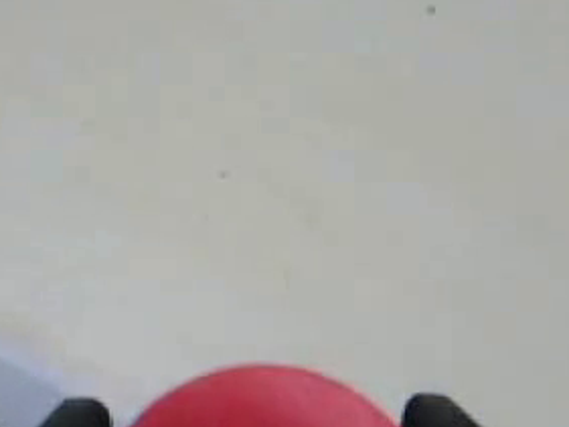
How far away from the viewer does the surface at (420,69) sit?
Answer: Roughly 29.5 centimetres
how far away is the surface at (175,357) from the camera in this shot
Answer: Roughly 25.2 centimetres
How far off is the surface at (246,312) from the surface at (391,104)?
Answer: Roughly 7.6 centimetres
Can you measure the surface at (77,330) to the surface at (248,154)?
Answer: Roughly 6.8 centimetres
Of the surface at (391,104) and the surface at (77,330), which one is farther from the camera?
Answer: The surface at (391,104)
